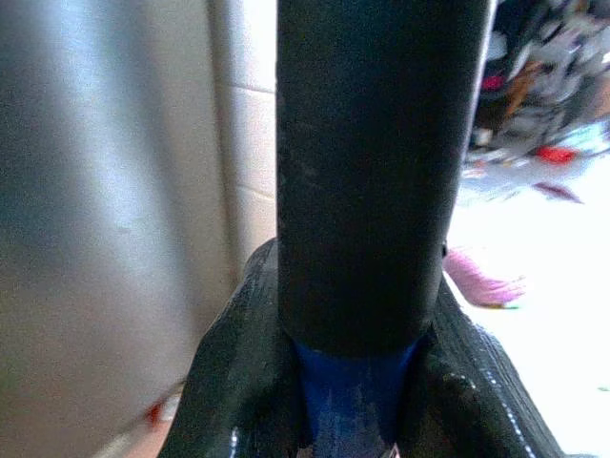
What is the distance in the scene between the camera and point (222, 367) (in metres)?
0.058

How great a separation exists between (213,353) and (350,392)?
0.075ft

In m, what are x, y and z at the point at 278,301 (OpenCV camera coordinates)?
(-0.004, 0.013, 0.065)

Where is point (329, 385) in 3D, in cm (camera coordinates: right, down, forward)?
(0.4, 2.6, 6.2)

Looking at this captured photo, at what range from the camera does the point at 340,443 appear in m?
0.067

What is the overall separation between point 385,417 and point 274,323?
0.083 feet

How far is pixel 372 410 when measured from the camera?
0.064 meters

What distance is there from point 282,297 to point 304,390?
0.054ft

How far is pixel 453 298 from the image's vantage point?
0.223ft

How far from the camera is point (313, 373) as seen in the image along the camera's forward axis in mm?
62

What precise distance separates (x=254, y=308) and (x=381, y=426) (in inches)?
1.19

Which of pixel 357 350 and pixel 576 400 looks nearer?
pixel 357 350

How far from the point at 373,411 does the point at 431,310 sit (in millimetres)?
20

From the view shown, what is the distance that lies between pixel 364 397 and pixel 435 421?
0.44 inches

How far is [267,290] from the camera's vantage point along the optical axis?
69mm

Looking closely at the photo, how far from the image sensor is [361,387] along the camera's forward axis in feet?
0.202

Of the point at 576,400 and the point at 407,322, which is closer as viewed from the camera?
the point at 407,322

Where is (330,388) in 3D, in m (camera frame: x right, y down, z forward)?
(0.004, 0.027, 0.062)

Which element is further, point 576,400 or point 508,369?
point 576,400

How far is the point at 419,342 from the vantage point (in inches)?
2.45

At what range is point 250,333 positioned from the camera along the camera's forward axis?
62 millimetres
